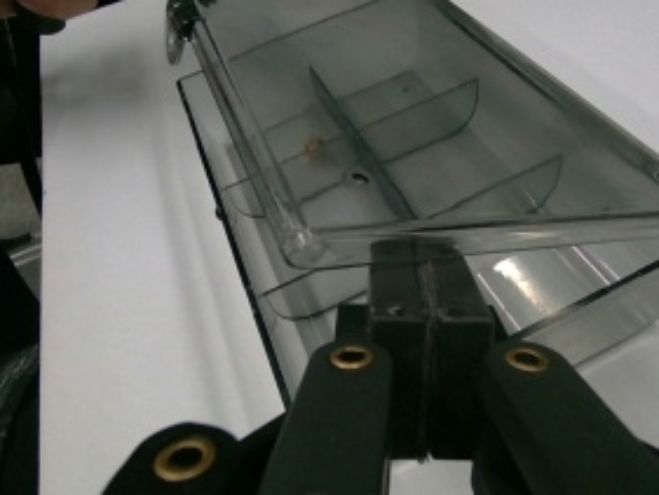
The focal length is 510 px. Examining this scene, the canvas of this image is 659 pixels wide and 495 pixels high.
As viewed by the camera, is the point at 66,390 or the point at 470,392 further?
the point at 66,390

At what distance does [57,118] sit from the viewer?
1.083ft

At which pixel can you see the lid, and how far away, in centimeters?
(472, 106), 22.8 centimeters

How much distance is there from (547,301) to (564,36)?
17.2 cm

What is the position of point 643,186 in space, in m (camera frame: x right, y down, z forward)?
(0.095, -0.018, 0.148)

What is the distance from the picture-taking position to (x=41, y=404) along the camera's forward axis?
0.20 m

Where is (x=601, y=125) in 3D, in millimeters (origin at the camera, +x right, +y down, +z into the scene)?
(88, -40, 159)

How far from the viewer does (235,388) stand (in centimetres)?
18.7

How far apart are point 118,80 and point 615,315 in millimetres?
327

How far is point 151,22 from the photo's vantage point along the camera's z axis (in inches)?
15.23

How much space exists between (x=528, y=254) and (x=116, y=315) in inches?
6.71

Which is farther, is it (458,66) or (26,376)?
(26,376)

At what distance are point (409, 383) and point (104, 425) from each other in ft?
0.51

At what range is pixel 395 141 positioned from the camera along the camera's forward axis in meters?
0.23

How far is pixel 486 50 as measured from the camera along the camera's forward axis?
0.20m

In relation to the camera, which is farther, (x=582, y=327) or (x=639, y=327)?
(x=639, y=327)

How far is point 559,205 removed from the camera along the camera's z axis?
195mm

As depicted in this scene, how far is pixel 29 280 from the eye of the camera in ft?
4.01
